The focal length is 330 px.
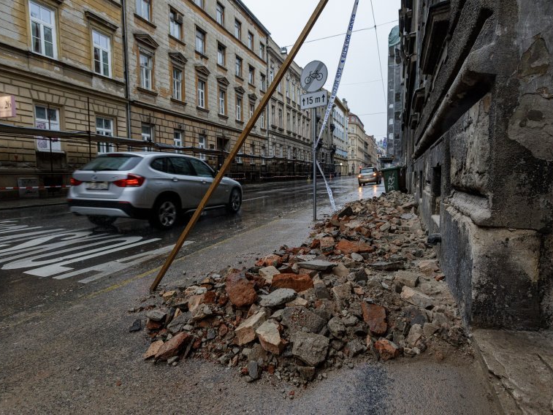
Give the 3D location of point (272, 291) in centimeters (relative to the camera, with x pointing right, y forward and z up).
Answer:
(-3, 255, -66)

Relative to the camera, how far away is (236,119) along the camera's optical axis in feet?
95.3

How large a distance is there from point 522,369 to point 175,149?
776 inches

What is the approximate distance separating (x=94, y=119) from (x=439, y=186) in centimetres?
1693

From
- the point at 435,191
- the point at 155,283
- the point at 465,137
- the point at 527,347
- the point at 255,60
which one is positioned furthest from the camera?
the point at 255,60

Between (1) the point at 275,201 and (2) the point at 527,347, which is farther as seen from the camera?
(1) the point at 275,201

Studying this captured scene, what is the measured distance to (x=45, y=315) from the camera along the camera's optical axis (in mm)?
2665

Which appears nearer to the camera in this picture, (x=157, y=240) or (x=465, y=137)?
(x=465, y=137)

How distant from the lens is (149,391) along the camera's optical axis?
171 centimetres

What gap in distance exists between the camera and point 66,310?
275cm

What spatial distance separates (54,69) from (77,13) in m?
3.12

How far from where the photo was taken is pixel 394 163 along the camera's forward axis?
25.9m

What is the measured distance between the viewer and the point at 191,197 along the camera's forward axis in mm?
7182

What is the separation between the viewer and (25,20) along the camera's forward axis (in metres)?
13.3

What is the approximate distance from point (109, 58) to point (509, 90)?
19.8m

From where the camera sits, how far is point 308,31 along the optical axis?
2.63 meters

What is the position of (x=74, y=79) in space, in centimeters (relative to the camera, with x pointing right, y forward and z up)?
(-933, 1523, 594)

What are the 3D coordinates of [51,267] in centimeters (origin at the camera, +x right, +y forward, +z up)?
(-269, 394, -72)

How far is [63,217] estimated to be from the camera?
821 cm

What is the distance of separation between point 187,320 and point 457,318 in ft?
5.75

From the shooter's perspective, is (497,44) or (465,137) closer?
(497,44)

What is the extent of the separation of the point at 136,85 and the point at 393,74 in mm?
20000

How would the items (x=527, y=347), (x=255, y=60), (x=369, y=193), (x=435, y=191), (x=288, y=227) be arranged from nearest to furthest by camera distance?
1. (x=527, y=347)
2. (x=435, y=191)
3. (x=288, y=227)
4. (x=369, y=193)
5. (x=255, y=60)
